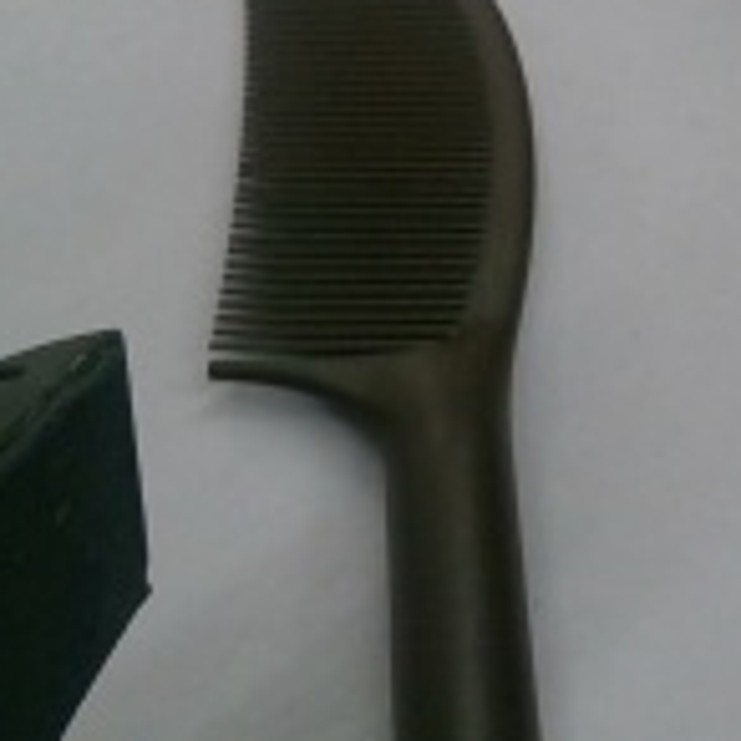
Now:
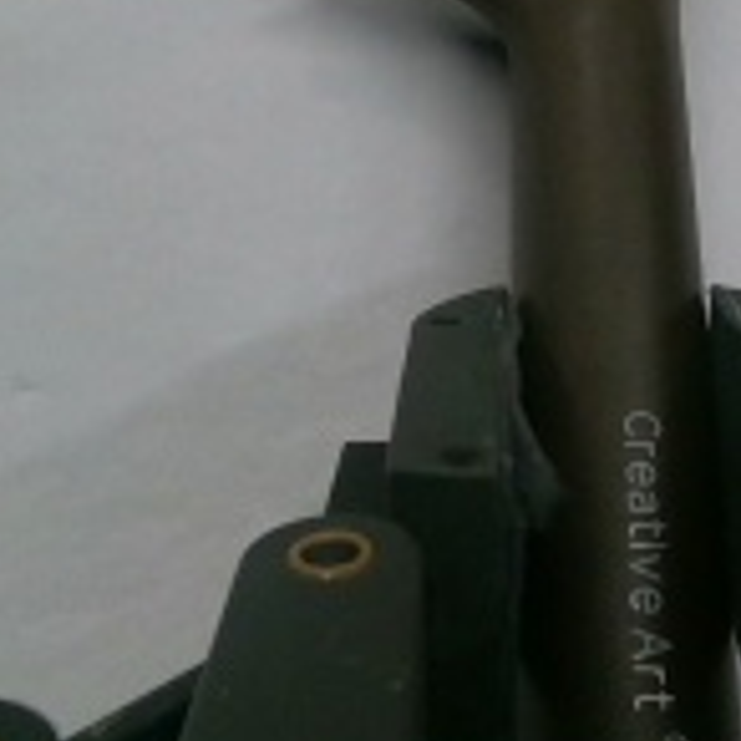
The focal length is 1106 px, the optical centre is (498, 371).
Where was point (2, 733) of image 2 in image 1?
on the gripper
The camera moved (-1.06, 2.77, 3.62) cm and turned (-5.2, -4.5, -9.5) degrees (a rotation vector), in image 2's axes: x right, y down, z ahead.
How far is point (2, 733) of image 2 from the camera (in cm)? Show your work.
In image 1: it moves with the camera, so can't triangulate
Depth by eye ≈ 5.9 cm
